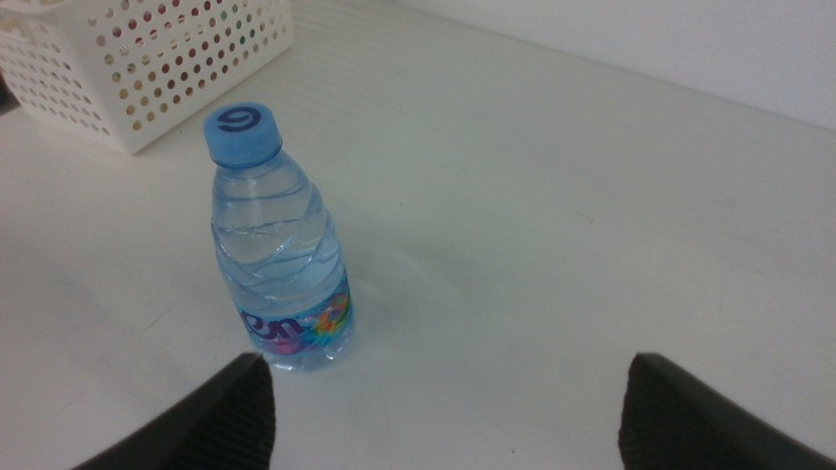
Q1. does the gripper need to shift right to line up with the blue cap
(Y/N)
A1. N

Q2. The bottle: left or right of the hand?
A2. Left

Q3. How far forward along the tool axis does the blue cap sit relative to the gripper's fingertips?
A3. Approximately 156 millimetres

